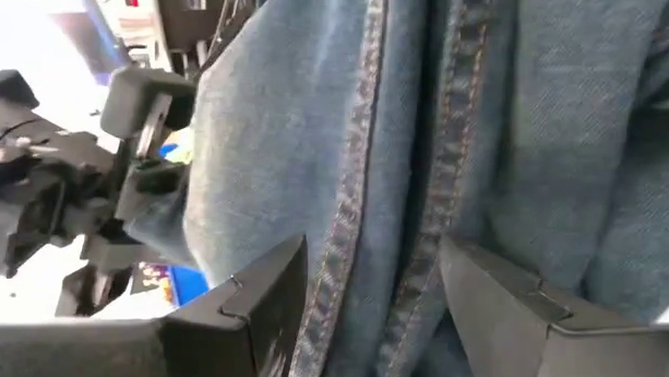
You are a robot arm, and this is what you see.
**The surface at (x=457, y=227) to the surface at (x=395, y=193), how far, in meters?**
0.023 meters

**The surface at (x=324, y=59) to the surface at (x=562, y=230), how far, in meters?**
0.101 meters

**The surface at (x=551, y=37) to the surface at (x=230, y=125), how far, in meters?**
0.125 meters

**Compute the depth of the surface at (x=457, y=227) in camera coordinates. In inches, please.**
4.5 inches

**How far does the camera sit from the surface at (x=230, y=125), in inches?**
6.3 inches

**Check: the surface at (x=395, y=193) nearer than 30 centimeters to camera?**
yep

